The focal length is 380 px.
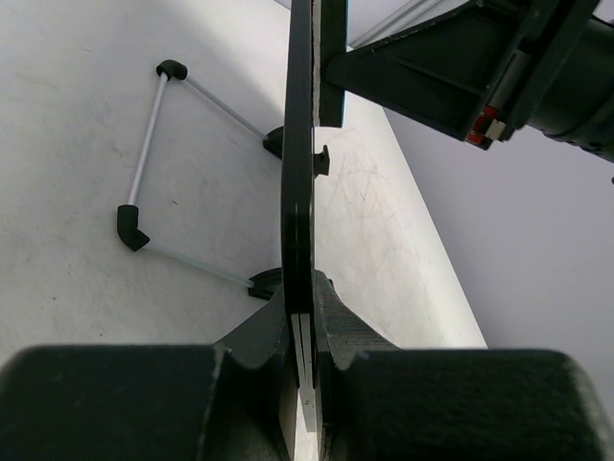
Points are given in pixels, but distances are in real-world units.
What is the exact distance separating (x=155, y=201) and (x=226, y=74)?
17.3cm

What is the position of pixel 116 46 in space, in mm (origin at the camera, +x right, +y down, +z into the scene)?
(-129, -128, 250)

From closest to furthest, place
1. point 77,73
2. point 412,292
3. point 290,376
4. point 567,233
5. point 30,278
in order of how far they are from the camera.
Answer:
point 290,376, point 30,278, point 77,73, point 412,292, point 567,233

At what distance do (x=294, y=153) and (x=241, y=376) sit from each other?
56 millimetres

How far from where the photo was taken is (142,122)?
0.24 m

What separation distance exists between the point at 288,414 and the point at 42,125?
0.20m

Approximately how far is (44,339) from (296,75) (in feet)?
0.50

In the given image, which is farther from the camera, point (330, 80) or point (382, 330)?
point (382, 330)

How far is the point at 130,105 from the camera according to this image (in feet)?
0.80

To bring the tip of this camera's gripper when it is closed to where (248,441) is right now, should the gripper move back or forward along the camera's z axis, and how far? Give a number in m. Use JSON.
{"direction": "back", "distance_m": 0.098}

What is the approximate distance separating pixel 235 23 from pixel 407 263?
0.38 m

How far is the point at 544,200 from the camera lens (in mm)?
701

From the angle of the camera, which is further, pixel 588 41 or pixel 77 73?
pixel 77 73

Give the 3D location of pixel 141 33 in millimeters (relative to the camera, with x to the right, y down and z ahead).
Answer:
(-124, -150, 275)

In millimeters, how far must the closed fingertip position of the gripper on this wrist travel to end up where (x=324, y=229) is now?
241

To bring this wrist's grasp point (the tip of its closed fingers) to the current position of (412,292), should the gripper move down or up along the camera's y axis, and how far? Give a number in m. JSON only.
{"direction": "down", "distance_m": 0.061}

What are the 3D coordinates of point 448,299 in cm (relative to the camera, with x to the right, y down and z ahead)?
(24.3, 10.9, 65.4)

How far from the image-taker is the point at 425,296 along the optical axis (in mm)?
564

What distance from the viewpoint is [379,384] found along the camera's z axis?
0.104 ft

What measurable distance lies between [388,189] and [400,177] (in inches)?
3.91

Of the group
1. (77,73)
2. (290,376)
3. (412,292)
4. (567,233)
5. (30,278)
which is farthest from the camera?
(567,233)

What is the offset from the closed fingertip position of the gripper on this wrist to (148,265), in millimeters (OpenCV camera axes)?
(-89, -1, 62)

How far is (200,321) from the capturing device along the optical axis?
227 mm

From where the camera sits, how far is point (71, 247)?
18.1 cm

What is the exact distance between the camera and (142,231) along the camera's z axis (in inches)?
8.49

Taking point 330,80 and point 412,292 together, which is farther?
point 412,292

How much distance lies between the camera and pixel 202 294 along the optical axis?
234 mm
